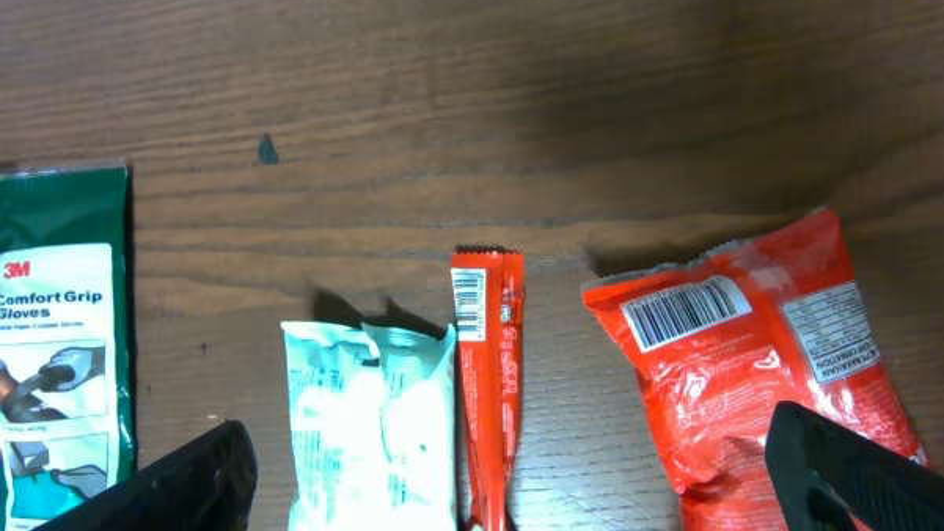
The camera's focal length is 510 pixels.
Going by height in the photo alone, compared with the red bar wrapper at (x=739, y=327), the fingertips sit lower.
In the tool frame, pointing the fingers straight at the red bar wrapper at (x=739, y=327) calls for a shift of 0.089 m right and 0.026 m down.
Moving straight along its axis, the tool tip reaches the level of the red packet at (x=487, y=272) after 0.138 m.
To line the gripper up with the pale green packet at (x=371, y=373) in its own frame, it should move 0.055 m left and 0.059 m down.
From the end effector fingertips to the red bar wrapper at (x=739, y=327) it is 0.131 m.
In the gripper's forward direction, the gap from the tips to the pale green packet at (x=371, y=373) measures 0.108 m.
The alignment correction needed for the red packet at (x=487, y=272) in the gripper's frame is 0.006 m left and 0.025 m down.
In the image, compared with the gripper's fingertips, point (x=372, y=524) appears lower.
